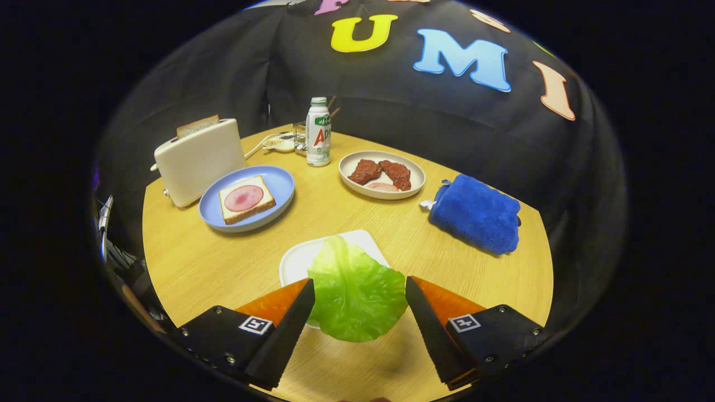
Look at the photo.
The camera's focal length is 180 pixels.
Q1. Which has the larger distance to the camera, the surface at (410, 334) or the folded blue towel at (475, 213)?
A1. the folded blue towel at (475, 213)

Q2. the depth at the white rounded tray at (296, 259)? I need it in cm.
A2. 22.5 cm

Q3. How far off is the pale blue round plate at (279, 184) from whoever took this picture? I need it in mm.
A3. 359 mm

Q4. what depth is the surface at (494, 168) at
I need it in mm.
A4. 525 mm

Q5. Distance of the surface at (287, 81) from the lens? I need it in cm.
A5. 66.5 cm

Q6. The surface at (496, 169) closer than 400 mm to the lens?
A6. no

